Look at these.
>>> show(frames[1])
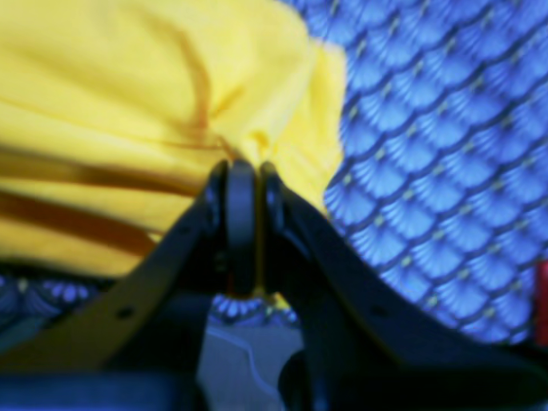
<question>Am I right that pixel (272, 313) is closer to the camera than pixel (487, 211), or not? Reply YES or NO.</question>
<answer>YES</answer>
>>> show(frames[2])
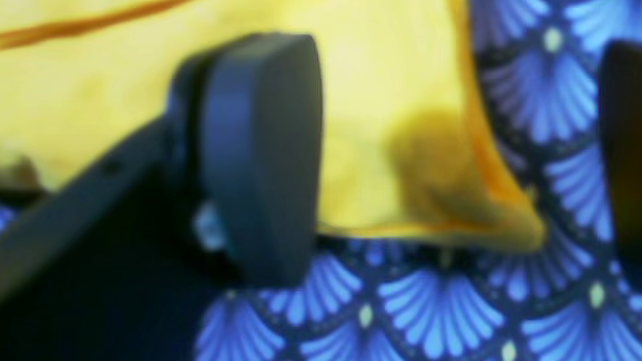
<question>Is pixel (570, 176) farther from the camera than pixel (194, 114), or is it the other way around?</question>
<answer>pixel (570, 176)</answer>
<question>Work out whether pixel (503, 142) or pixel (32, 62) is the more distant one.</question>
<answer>pixel (32, 62)</answer>
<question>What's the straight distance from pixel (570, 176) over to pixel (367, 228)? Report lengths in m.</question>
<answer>0.054</answer>
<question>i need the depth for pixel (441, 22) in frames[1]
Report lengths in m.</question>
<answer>0.200</answer>
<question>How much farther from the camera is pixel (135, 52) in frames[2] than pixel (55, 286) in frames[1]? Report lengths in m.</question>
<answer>0.039</answer>
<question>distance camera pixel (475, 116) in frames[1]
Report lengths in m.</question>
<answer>0.202</answer>
